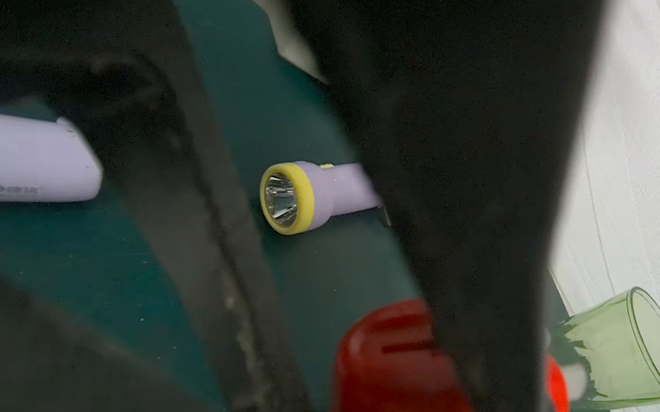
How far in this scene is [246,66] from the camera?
373 millimetres

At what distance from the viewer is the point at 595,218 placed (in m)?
0.468

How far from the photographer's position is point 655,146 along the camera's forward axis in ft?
1.344

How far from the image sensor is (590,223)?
1.548 feet

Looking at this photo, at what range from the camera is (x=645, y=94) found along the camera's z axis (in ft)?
1.379

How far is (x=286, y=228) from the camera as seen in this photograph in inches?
11.92

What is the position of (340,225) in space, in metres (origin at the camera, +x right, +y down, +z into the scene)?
(0.012, 0.016, 0.342)

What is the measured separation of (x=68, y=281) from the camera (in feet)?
0.749

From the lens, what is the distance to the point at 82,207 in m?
0.249

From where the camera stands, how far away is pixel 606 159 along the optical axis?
45.8 cm
